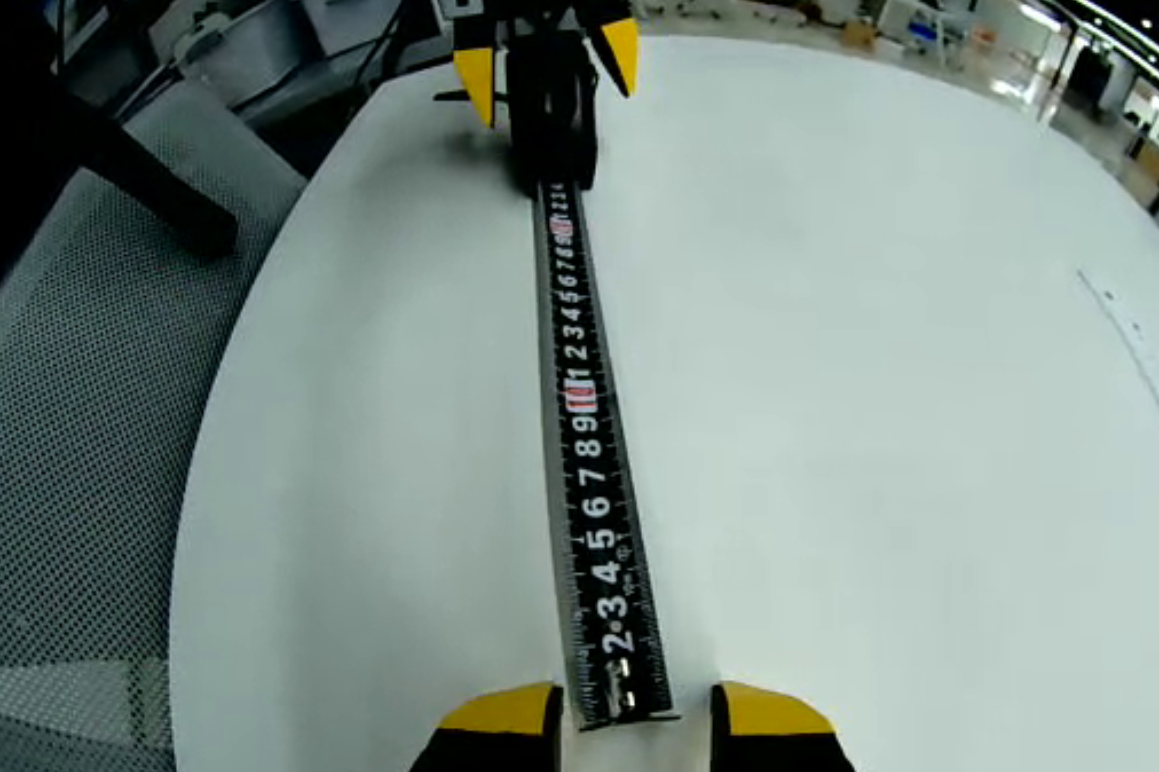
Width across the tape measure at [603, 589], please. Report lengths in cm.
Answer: 2.7 cm.
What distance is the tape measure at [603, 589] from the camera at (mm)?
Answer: 137 mm.
